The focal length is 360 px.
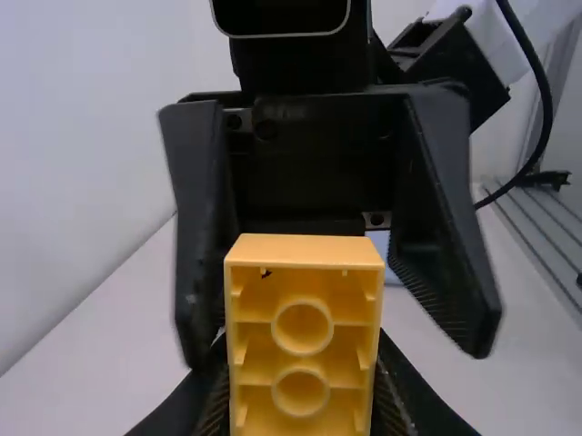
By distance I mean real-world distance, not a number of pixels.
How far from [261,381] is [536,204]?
2.563 ft

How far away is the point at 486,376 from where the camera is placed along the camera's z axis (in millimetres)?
382

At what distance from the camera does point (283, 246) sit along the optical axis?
0.08 metres

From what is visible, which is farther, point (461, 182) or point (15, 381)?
point (15, 381)

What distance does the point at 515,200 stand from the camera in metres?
0.72

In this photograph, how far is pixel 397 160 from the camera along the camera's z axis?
0.13m

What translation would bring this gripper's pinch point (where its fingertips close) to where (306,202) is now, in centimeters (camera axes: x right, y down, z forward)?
(0.2, -4.2, 4.9)

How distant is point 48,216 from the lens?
1.541 ft

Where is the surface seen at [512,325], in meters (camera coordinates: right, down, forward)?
(0.273, 0.133, 0.449)

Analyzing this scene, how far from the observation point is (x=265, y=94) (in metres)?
0.14

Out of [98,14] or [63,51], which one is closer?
[63,51]

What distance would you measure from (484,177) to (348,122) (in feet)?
2.79

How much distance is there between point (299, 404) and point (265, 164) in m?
0.09

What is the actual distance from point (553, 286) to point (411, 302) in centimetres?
21.3

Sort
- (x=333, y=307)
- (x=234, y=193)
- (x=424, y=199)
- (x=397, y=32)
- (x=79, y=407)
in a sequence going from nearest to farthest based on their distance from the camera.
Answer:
(x=333, y=307)
(x=424, y=199)
(x=234, y=193)
(x=79, y=407)
(x=397, y=32)

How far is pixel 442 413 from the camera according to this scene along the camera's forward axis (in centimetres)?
5.6

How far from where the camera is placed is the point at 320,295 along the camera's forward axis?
7.6 cm

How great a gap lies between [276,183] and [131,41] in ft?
2.04

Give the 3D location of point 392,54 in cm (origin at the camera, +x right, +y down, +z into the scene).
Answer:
(6.0, -10.7, 22.5)

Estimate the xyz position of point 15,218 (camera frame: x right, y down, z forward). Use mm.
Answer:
(-342, -4, 425)

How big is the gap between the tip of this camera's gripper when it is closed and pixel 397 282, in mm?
460

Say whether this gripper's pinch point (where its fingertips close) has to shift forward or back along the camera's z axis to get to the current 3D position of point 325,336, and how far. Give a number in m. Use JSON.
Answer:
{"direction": "back", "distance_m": 0.020}

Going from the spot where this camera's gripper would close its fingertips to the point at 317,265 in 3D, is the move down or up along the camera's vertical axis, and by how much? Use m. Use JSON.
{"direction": "up", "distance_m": 0.026}

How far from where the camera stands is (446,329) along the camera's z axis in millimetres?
83

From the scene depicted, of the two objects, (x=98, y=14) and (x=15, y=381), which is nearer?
(x=15, y=381)

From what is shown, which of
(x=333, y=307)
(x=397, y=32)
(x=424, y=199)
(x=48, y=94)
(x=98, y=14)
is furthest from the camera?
(x=397, y=32)

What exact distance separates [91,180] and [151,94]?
0.23m
